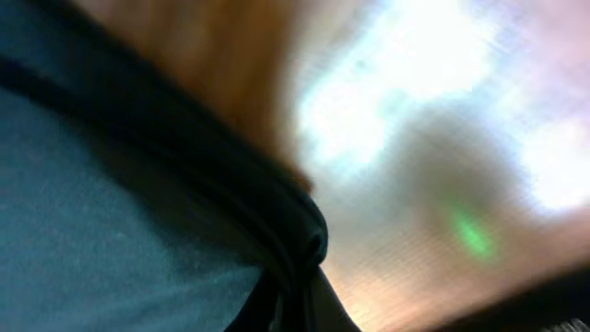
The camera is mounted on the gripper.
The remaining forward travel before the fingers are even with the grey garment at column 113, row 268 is 1.2 centimetres.
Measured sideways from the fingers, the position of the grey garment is 6.6 centimetres to the left.
